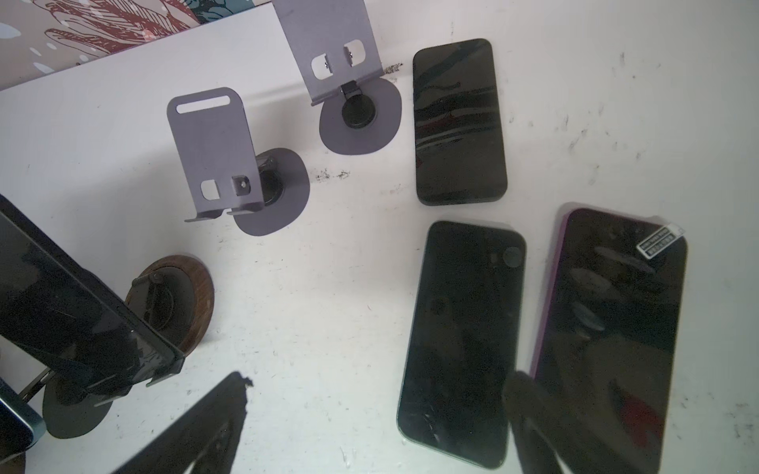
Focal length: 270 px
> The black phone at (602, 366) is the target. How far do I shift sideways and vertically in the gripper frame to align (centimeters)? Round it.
Right 14 centimeters, down 6 centimeters.
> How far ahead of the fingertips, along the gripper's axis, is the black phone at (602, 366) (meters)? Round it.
0.05 meters.
